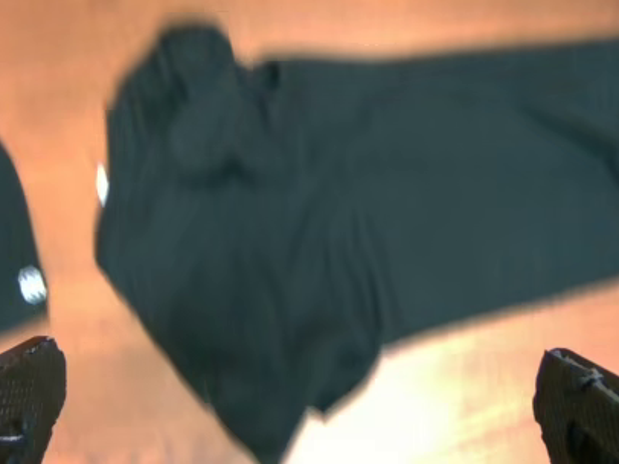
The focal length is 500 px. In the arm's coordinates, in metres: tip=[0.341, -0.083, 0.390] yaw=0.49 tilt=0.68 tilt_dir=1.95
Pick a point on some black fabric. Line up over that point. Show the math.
Black fabric: pixel (357, 202)
Where the gripper would land: (265, 315)
Offset right in the image: about 0.091 m
Offset up in the image: about 0.115 m
Image right, in the arm's axes = (cos(yaw), sin(yaw)) = (cos(0.49), sin(0.49)) = (0.882, 0.471)
Image up, in the arm's axes = (-sin(yaw), cos(yaw)) = (-0.471, 0.882)
Move = offset right * image right + offset up * image up = 0.091 * (0.882, 0.471) + 0.115 * (-0.471, 0.882) = (0.026, 0.144) m
Goal = tip + move = (0.341, -0.083) + (0.026, 0.144) = (0.367, 0.061) m
Distance to move = sqrt(0.026^2 + 0.144^2) = 0.146 m
Already lined up (within 0.02 m)? 0.146 >= 0.02, so no
